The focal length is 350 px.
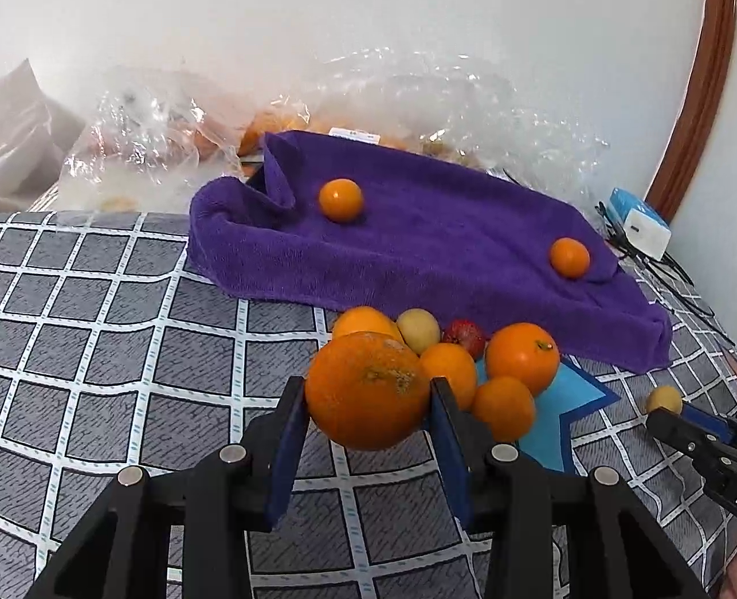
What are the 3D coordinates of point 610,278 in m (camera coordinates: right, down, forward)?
(0.226, -0.019, 0.273)

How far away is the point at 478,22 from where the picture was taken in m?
0.355

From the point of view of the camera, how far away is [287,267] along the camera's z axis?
0.589ft

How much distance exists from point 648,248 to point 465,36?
0.421 meters

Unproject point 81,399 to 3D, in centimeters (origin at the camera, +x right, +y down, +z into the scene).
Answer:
(-13.1, 4.6, 11.6)

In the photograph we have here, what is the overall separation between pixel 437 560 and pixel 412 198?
29.7cm

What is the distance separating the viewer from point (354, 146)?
330mm

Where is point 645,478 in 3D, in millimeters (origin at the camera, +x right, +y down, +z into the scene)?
(167, 109, 142)

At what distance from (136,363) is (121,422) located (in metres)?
0.032

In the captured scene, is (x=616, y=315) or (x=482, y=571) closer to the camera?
(x=482, y=571)

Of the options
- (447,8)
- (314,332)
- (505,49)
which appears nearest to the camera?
(314,332)

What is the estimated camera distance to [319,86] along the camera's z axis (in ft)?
1.159

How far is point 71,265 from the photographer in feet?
0.546

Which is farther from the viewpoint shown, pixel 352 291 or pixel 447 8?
pixel 447 8

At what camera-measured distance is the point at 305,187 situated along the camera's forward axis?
0.967 feet

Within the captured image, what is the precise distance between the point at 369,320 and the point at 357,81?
0.336 m

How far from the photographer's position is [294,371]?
0.531 ft

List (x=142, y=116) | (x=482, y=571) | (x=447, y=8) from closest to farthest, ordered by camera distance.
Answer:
1. (x=482, y=571)
2. (x=142, y=116)
3. (x=447, y=8)

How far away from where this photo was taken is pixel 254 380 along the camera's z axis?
0.154 m

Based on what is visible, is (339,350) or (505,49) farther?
(505,49)

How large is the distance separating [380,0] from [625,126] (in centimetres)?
47.4

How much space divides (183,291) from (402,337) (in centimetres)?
12.3

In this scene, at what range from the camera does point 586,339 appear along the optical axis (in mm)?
207
